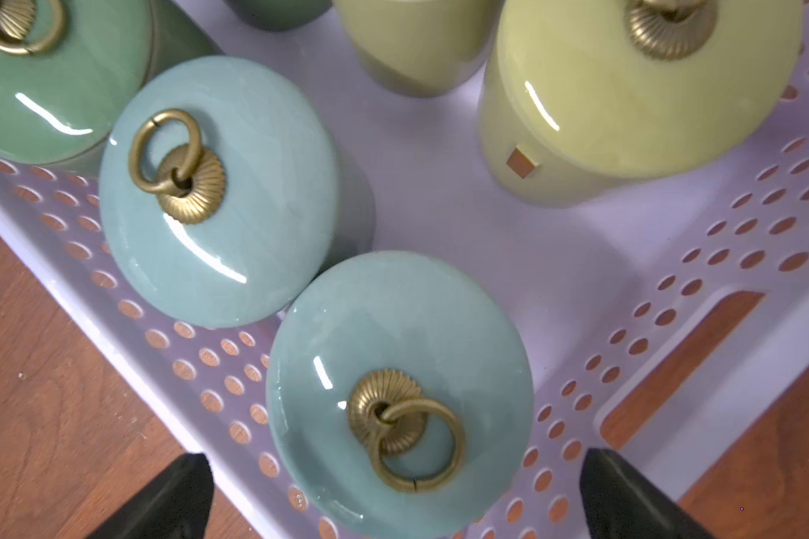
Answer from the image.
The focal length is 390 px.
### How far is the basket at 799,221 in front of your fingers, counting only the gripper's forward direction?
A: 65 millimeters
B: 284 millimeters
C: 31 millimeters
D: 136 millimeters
A

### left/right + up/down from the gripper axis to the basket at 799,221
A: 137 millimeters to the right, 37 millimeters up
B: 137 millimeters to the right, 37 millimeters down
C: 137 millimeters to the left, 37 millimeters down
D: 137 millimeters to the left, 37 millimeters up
A

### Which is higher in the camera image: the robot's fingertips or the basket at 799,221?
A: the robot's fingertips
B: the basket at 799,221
B

